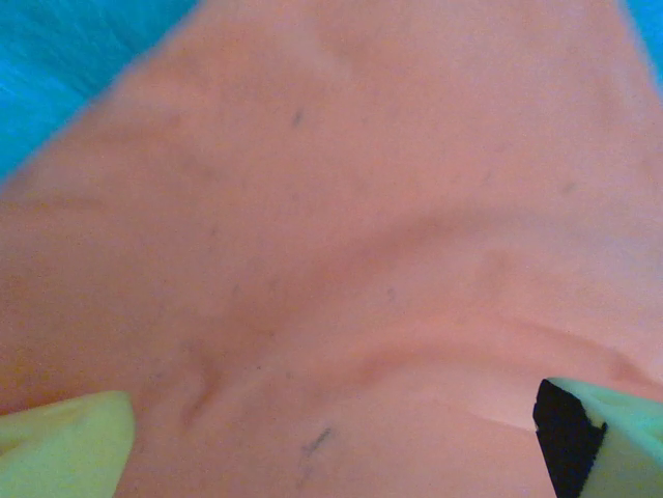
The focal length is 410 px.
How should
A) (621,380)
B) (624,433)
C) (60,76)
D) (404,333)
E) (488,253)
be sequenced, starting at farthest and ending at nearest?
(621,380) > (488,253) > (404,333) > (60,76) > (624,433)

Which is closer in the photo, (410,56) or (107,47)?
(107,47)

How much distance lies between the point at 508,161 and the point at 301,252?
4.76 inches

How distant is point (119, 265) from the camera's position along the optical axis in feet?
0.38

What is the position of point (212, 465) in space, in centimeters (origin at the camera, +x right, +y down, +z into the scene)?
(-3.6, 6.8, 12.8)

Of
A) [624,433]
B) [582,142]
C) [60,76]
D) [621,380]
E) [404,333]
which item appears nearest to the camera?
[624,433]

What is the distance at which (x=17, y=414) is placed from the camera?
0.248 feet

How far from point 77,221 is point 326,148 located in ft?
0.27

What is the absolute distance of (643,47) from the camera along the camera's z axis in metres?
0.27

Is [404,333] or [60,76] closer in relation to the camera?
[60,76]

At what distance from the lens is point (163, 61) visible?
12.0 centimetres

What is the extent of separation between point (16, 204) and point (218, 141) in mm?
56

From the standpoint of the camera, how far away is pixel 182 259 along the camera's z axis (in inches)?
4.85

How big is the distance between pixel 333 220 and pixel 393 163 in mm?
37

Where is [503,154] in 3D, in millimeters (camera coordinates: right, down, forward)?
(86, -47, 197)

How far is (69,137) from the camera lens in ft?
0.35

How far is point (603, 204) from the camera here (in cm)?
24.4

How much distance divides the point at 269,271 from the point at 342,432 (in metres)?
0.07

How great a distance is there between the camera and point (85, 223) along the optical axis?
11.0 cm

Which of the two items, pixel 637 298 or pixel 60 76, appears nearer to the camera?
pixel 60 76

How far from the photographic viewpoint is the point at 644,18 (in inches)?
10.52

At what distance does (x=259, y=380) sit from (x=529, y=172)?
6.59 inches

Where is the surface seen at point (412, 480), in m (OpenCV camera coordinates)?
(0.036, 0.096, 0.169)
